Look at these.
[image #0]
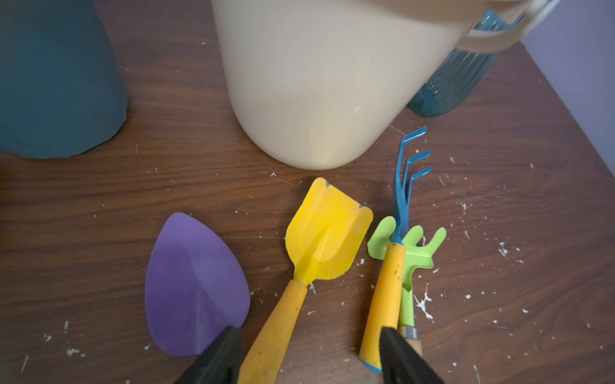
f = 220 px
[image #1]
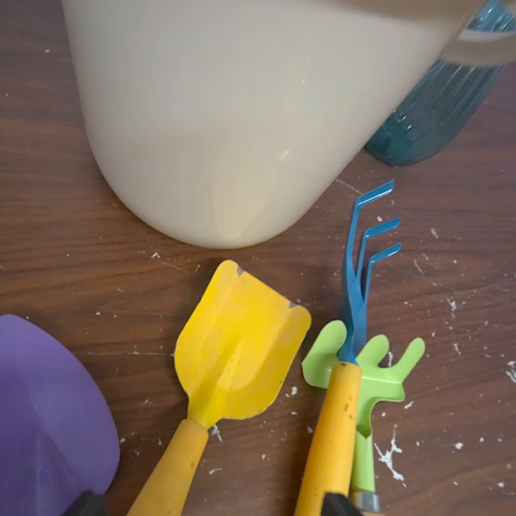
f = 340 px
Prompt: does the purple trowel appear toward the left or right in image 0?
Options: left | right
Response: left

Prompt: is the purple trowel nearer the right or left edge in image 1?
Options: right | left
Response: left

